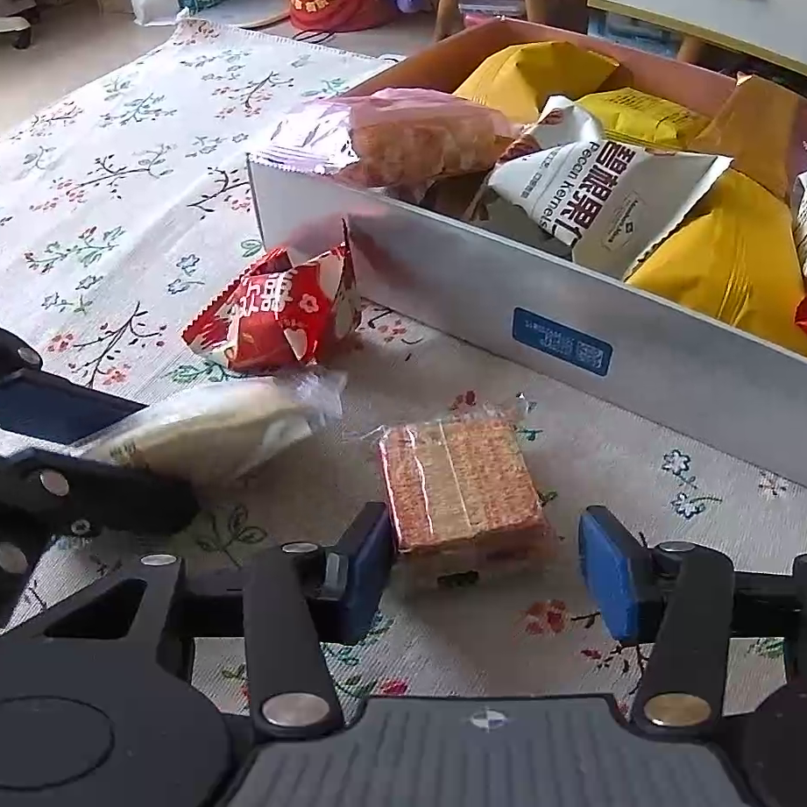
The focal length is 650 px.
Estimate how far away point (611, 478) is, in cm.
18.3
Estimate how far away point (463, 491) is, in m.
0.139
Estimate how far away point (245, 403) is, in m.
0.161
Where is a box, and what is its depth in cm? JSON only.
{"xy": [663, 358], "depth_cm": 17.8}
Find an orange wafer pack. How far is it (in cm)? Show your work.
Pixel: (458, 489)
Edges: (390, 509), (531, 475)
Apparent size = sqrt((531 - 390)^2 + (509 - 475)^2) = 145 px
True size: about 3.2 cm
Depth = focal length * true size / apparent size = 650 * 3.2 / 145 = 14.3 cm
